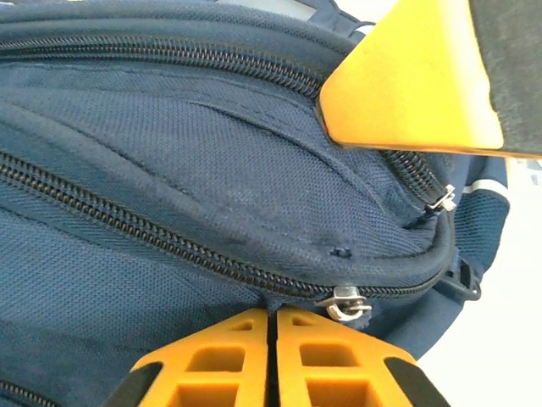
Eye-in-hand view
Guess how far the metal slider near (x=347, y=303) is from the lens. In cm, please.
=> 8.2 cm
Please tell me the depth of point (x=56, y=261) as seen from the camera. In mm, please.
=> 82 mm
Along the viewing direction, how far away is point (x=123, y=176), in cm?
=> 7.6 cm
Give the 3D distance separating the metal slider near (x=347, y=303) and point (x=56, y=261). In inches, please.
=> 2.9 in
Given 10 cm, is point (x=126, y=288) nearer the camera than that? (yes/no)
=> yes
